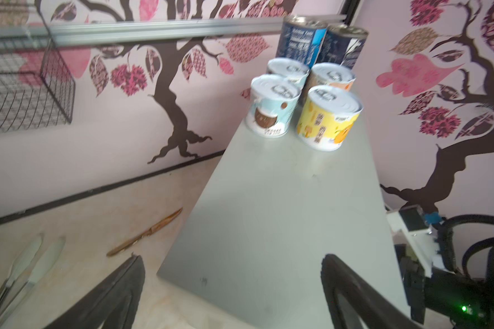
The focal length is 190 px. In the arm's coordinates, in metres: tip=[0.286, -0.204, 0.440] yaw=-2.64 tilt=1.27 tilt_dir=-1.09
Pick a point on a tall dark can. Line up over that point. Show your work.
Tall dark can: at (344, 40)
Where the gripper would land: (223, 306)
Offset right in the picture ≈ 0.210 m
Offset up in the picture ≈ 0.350 m
Picture right, in the arm's axes = (cos(yaw), sin(yaw)) = (cos(-2.64), sin(-2.64)) = (-0.877, -0.481)
Picture up, in the arm's axes = (-sin(yaw), cos(yaw)) = (0.481, -0.877)
Move = offset right · picture right + offset up · picture up = 0.210 · (-0.877, -0.481) + 0.350 · (0.481, -0.877) = (-0.016, -0.408) m
Goal = tip + move = (0.286, -0.204) + (-0.016, -0.408) = (0.270, -0.612) m
Distance to move = √((-0.016)² + (-0.408)²) = 0.408 m
Already lined up (within 0.02 m)? 0.408 ≥ 0.02, so no
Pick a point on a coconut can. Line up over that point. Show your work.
Coconut can: at (275, 93)
Where the gripper would land: (223, 306)
Offset right in the picture ≈ 0.067 m
Offset up in the picture ≈ 0.219 m
Picture right, in the arm's axes = (cos(yaw), sin(yaw)) = (cos(-2.64), sin(-2.64)) = (-0.877, -0.481)
Picture up, in the arm's axes = (-sin(yaw), cos(yaw)) = (0.481, -0.877)
Move = offset right · picture right + offset up · picture up = 0.067 · (-0.877, -0.481) + 0.219 · (0.481, -0.877) = (0.047, -0.224) m
Goal = tip + move = (0.286, -0.204) + (0.047, -0.224) = (0.333, -0.428) m
Distance to move = √(0.047² + (-0.224)²) = 0.229 m
Already lined up (within 0.02 m)? 0.229 ≥ 0.02, so no
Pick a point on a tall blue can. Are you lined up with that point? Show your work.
Tall blue can: at (303, 32)
Where the gripper would land: (223, 306)
Offset right in the picture ≈ 0.137 m
Offset up in the picture ≈ 0.364 m
Picture right, in the arm's axes = (cos(yaw), sin(yaw)) = (cos(-2.64), sin(-2.64)) = (-0.877, -0.481)
Picture up, in the arm's axes = (-sin(yaw), cos(yaw)) = (0.481, -0.877)
Move = offset right · picture right + offset up · picture up = 0.137 · (-0.877, -0.481) + 0.364 · (0.481, -0.877) = (0.055, -0.385) m
Goal = tip + move = (0.286, -0.204) + (0.055, -0.385) = (0.341, -0.589) m
Distance to move = √(0.055² + (-0.385)²) = 0.389 m
Lined up (within 0.02 m)? 0.389 ≥ 0.02, so no
